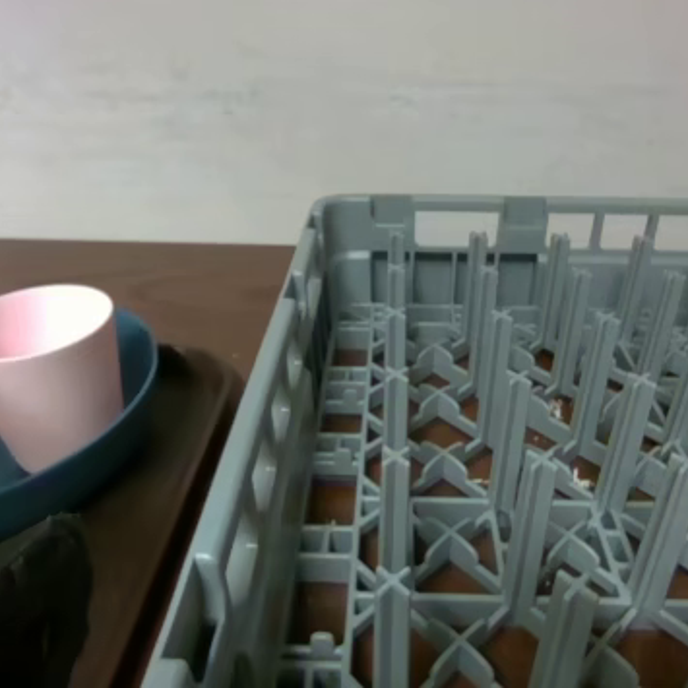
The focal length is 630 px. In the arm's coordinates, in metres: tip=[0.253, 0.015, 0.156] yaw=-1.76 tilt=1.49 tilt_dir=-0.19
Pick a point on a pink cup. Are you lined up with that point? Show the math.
Pink cup: pixel (35, 361)
Spot straight below the gripper: below the image
Error right in the image ~ -0.159 m
Error up in the image ~ 0.174 m
Image right, in the arm's axes = (cos(yaw), sin(yaw)) = (cos(-1.76), sin(-1.76)) = (-0.188, -0.982)
Image up, in the arm's axes = (-sin(yaw), cos(yaw)) = (0.982, -0.188)
Move = error right * image right + error up * image up = -0.159 * (-0.188, -0.982) + 0.174 * (0.982, -0.188) = (0.201, 0.123) m
Goal = tip + move = (0.253, 0.015) + (0.201, 0.123) = (0.454, 0.138) m
Length of the move = sqrt(0.201**2 + 0.123**2) = 0.236 m
Lined up (within 0.02 m)? 0.236 >= 0.02, so no
